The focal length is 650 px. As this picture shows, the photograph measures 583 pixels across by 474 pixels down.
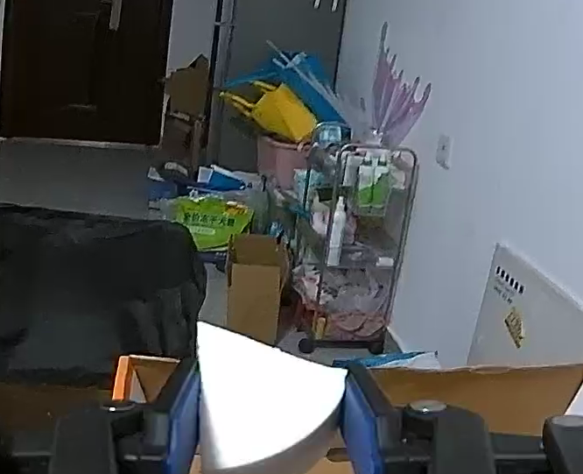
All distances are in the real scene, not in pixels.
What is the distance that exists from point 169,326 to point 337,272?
40.31 inches

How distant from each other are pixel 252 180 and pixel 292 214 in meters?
0.483

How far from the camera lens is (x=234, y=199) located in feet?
8.937

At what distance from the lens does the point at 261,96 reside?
2.682 m

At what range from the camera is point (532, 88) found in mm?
1368

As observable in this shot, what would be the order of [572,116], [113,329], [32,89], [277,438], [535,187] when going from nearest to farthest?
[277,438], [113,329], [572,116], [535,187], [32,89]

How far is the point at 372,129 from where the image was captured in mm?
2373

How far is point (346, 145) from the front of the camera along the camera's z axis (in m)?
2.007

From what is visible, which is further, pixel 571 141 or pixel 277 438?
pixel 571 141

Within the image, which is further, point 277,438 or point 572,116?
point 572,116

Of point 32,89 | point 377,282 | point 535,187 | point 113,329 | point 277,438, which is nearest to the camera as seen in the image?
point 277,438

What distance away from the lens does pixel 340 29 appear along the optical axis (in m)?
2.851

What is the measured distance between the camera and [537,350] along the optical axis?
127.0 cm

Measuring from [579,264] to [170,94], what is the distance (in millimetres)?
3581

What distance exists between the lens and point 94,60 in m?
4.355

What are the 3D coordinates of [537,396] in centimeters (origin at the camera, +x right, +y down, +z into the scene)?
(17.5, 11.4, 43.3)

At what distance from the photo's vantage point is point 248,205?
2682mm

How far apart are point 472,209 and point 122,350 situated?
3.157 ft

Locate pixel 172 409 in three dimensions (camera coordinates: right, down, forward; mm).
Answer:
(-21, 30, 112)

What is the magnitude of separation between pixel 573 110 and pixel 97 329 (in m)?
0.996

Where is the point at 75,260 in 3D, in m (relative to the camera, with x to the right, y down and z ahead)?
(-0.373, 0.042, 1.093)

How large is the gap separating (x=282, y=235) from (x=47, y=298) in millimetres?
1412

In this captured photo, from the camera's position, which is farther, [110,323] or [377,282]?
[377,282]
